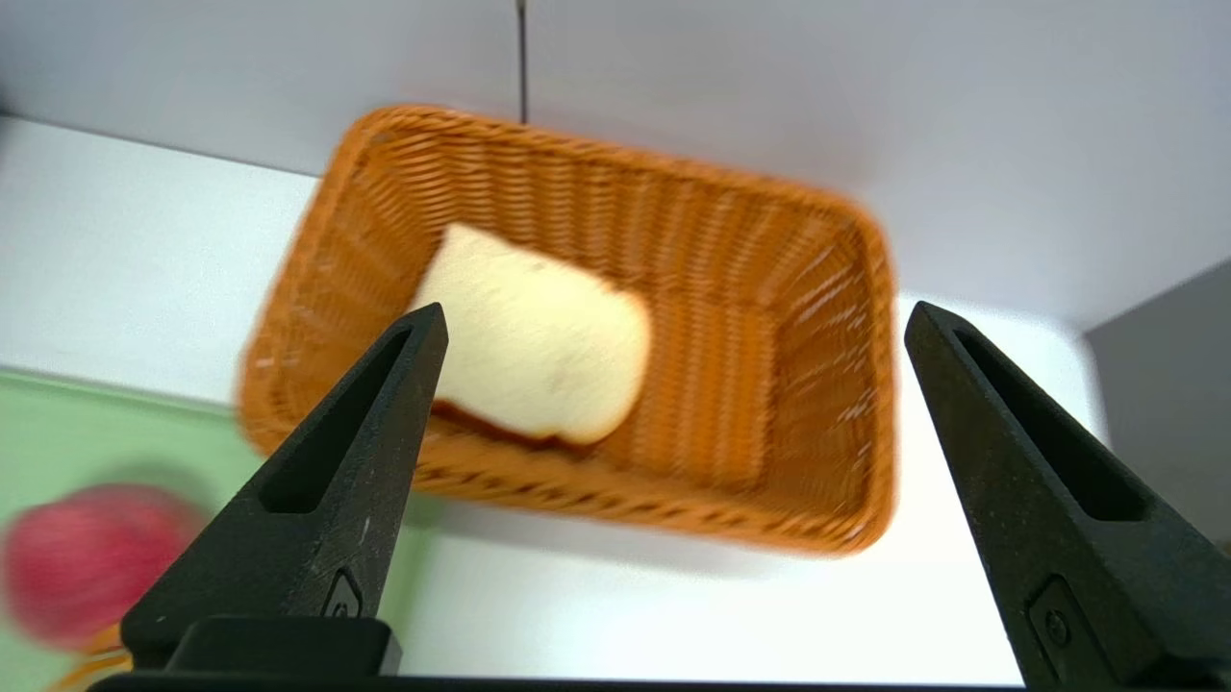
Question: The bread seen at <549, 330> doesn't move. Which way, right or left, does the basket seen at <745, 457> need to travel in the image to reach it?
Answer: Left

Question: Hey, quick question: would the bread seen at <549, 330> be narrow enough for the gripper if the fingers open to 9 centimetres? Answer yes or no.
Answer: No

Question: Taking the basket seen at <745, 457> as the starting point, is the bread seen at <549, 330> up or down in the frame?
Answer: Up

